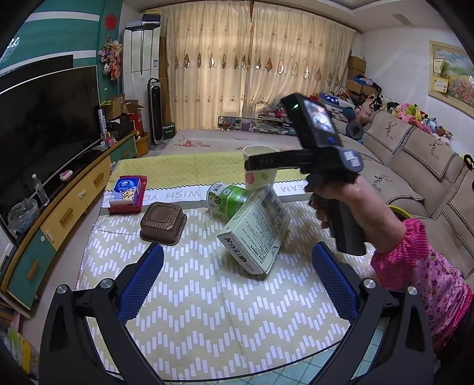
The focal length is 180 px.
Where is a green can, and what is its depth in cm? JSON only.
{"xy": [226, 198], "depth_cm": 28.8}
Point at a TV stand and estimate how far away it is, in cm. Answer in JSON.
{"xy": [91, 185], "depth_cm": 116.0}
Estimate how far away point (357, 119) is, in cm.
183.7
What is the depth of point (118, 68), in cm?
149.9
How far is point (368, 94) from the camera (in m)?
1.69
